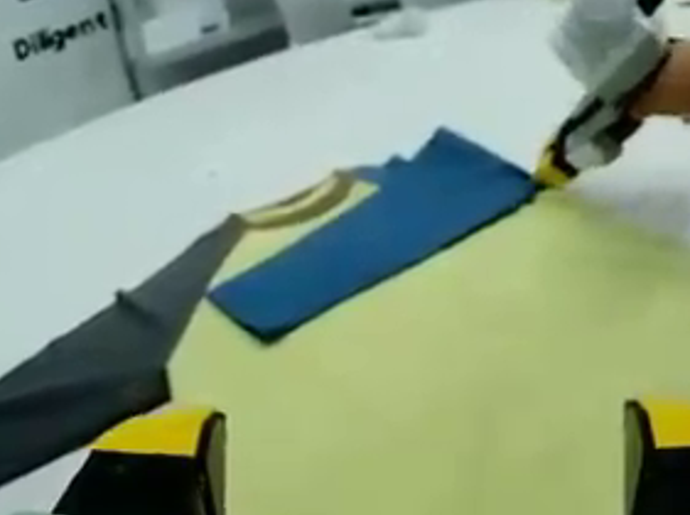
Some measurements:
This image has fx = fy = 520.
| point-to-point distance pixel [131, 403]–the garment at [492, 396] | 9 in |
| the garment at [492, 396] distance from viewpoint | 11 in |
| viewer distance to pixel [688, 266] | 12 in |
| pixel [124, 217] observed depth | 22 in |
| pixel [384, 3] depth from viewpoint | 97 in |
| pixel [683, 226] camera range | 14 in |
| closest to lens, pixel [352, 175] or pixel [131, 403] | pixel [131, 403] |
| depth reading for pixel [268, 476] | 10 in |
